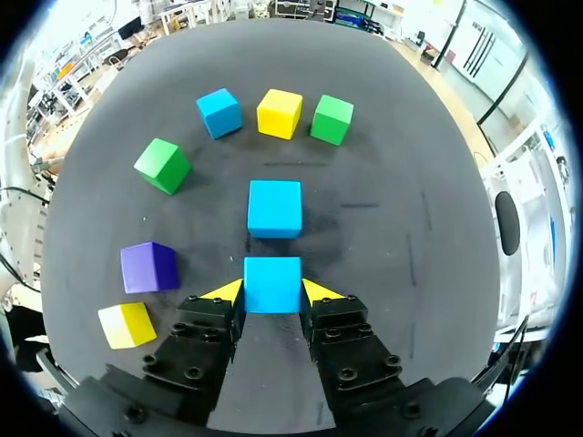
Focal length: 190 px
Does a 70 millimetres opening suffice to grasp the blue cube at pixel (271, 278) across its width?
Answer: Yes
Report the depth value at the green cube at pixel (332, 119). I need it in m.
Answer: Roughly 0.137 metres.
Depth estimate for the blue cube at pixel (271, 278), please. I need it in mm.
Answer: The blue cube at pixel (271, 278) sits about 93 millimetres away.
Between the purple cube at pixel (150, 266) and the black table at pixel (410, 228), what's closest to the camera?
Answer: The closer one is the purple cube.
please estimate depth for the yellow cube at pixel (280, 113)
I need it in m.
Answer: About 0.135 metres from the camera.
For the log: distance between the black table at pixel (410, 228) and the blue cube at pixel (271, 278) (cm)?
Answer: I'd say 12.6 centimetres.
